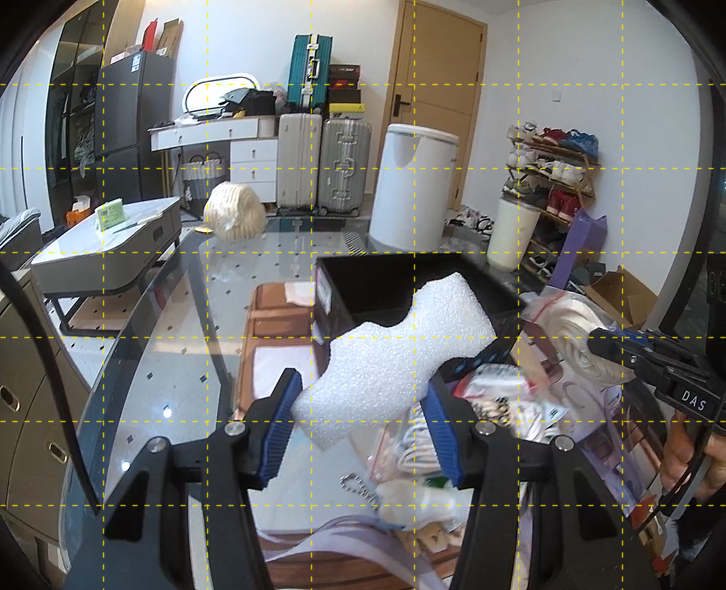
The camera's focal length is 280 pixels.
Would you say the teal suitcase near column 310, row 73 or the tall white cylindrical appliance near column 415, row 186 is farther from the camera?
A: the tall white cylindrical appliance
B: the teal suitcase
B
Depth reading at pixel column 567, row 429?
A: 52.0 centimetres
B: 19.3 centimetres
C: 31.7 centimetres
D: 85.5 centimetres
B
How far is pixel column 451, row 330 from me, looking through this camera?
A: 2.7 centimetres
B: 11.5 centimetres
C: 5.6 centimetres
B
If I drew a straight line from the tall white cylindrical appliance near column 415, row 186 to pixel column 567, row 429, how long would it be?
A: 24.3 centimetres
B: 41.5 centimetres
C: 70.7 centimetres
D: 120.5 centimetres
B
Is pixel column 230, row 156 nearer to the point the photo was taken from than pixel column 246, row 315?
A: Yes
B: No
B
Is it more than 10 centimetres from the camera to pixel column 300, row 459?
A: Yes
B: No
A
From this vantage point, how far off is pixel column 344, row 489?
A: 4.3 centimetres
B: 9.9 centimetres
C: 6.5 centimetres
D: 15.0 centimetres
D
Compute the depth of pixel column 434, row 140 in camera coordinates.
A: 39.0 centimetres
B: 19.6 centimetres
A
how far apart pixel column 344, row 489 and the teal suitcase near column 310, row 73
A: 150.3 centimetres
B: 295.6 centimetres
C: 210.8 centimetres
C
